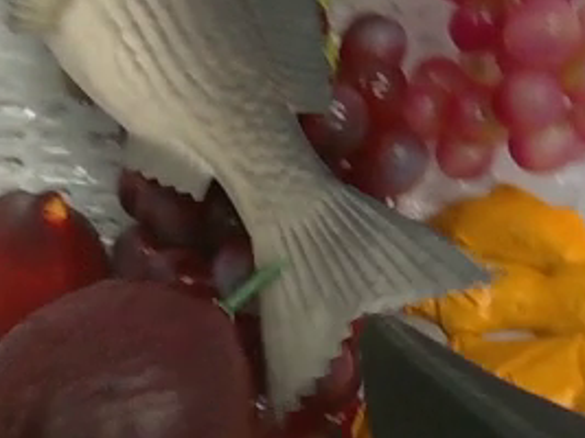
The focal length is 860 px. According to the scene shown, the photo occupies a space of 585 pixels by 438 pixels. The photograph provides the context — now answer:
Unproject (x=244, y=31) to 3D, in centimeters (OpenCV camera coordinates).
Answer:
(-1.3, -4.7, 22.0)

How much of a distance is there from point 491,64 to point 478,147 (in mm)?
25

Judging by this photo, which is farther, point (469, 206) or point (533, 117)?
point (469, 206)

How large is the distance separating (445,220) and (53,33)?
133mm

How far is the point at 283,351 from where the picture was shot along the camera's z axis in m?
0.193

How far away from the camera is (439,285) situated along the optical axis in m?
0.194

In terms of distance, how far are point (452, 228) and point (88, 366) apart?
14.4 cm

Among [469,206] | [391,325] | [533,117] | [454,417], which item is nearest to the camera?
[454,417]

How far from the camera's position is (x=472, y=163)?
27.4cm

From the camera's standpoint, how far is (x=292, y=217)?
19.9 centimetres

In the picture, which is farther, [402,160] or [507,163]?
[507,163]

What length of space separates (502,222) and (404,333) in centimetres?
13.6

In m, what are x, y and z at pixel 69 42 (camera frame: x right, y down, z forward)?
(-0.059, -0.047, 0.224)

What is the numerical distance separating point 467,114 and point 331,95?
0.058 meters

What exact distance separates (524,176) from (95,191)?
13.5 cm

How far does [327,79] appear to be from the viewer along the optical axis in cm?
22.5

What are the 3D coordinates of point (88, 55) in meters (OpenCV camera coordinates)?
(-0.054, -0.043, 0.222)

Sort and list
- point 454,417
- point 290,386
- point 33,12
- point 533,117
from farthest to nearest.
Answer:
point 533,117
point 33,12
point 290,386
point 454,417

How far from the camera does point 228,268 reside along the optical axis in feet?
0.698

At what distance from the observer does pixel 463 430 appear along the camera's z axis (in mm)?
109

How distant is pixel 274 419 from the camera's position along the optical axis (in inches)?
9.16

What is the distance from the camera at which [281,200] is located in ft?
0.656

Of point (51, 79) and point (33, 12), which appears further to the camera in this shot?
point (51, 79)
